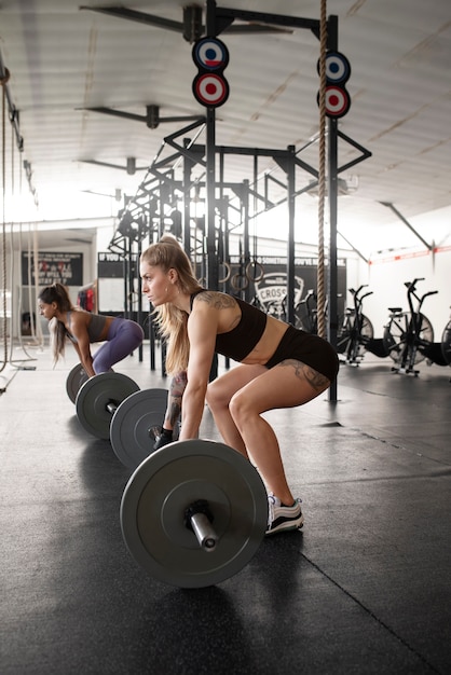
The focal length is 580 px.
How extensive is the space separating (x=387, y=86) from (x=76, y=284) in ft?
34.7

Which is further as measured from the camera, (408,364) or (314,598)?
(408,364)

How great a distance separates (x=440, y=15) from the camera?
3.90m

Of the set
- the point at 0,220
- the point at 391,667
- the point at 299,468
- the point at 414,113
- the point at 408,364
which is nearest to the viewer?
the point at 391,667

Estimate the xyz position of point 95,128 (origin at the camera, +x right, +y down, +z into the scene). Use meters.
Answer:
(-1.52, -2.44, 6.74)

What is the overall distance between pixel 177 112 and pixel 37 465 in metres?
5.22

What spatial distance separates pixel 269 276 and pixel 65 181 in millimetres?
4753

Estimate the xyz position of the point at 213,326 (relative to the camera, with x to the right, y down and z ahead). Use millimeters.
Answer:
(-31, -28, 1423)

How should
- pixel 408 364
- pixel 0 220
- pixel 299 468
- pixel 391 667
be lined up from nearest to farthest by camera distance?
pixel 391 667 < pixel 299 468 < pixel 408 364 < pixel 0 220

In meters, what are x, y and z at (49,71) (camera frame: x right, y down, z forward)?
(-1.50, -2.26, 4.89)

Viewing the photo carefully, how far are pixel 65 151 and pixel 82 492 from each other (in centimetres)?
637

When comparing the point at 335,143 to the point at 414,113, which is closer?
the point at 335,143

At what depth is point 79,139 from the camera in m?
7.06

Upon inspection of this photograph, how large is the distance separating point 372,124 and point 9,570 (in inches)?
228

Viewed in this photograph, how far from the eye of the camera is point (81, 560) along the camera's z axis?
143cm

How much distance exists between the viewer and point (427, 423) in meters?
3.37

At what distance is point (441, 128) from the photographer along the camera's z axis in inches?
234

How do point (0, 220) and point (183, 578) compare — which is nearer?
point (183, 578)

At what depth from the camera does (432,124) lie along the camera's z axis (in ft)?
19.2

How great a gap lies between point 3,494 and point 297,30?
12.7ft

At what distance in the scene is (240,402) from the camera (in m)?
1.48

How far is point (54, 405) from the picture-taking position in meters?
4.04

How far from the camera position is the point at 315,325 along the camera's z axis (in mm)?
7664
